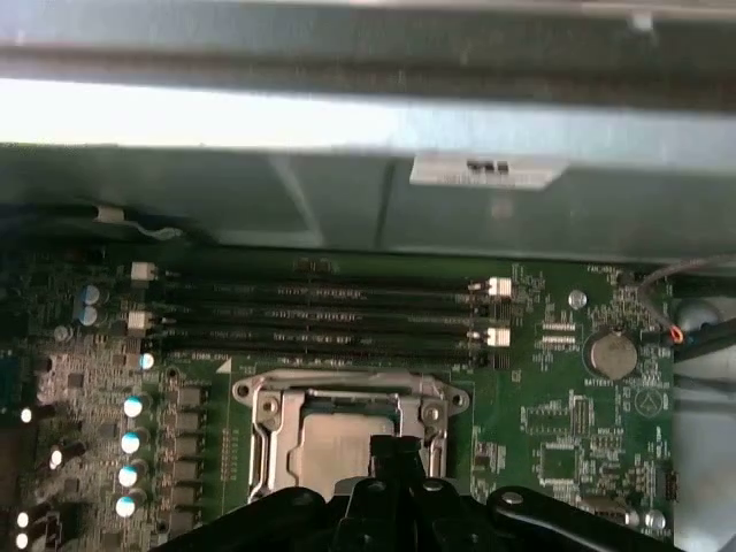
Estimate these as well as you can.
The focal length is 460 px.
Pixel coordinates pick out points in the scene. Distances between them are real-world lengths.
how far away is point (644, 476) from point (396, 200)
about 0.175 m

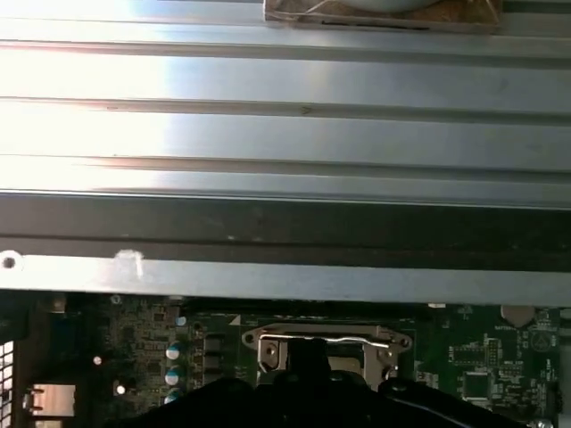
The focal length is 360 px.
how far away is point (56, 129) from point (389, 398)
about 0.257 m

